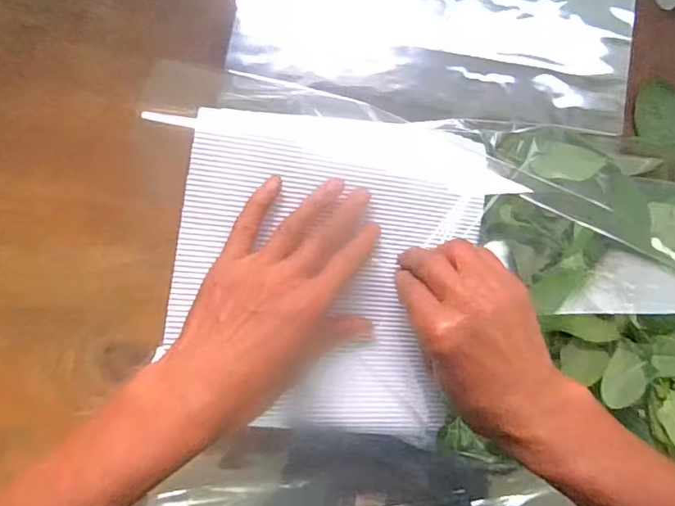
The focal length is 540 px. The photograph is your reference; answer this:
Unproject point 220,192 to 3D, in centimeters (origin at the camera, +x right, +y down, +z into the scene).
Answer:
(-7.5, -4.1, 37.5)

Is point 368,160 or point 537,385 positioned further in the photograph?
point 368,160

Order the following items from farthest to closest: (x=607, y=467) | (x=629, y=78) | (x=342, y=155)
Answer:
(x=629, y=78) > (x=342, y=155) > (x=607, y=467)

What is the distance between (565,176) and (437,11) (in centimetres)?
26.1

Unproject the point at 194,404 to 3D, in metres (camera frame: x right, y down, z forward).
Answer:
(-0.072, 0.078, 0.314)

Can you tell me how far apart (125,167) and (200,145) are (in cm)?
21.8

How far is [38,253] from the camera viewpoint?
569 mm

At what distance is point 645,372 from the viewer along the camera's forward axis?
1.383 feet

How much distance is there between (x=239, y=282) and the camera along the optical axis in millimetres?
340

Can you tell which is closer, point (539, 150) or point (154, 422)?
point (154, 422)

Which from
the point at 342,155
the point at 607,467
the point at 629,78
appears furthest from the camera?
the point at 629,78

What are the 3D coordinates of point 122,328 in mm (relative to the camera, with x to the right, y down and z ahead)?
(-194, 67, 553)

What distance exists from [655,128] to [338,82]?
1.083ft

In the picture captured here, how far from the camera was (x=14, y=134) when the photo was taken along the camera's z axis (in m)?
0.569

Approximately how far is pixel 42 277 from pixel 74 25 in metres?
0.249

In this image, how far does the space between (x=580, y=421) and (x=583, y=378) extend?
4.49 inches

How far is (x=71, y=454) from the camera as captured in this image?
12.20 inches

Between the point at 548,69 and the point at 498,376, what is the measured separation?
37.2cm

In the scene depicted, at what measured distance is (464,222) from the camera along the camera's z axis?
0.398 metres

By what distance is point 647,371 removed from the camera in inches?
16.66

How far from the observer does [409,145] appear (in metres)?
0.412

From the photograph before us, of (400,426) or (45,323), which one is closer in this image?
(400,426)

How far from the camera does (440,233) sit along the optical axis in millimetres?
396
